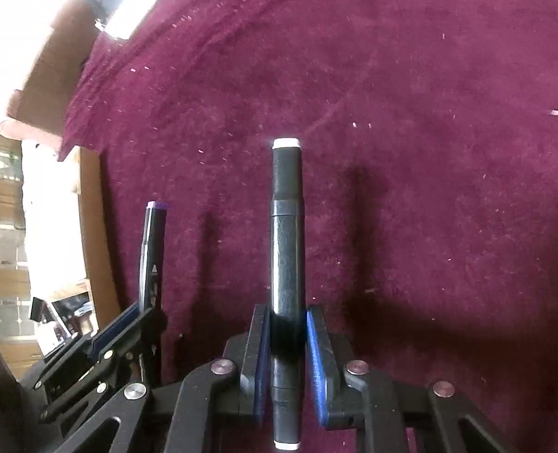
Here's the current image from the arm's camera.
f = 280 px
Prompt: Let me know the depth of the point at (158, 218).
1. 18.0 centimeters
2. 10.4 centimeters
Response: 1. 18.0 centimeters

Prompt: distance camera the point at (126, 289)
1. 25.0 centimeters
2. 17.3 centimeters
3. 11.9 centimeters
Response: 1. 25.0 centimeters

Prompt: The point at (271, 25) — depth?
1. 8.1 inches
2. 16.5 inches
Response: 1. 8.1 inches

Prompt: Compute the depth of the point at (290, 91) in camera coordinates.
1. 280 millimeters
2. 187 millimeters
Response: 2. 187 millimeters

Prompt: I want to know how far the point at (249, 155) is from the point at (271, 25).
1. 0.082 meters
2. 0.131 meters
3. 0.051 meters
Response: 2. 0.131 meters

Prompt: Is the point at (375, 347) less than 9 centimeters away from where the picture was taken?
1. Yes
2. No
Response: 2. No

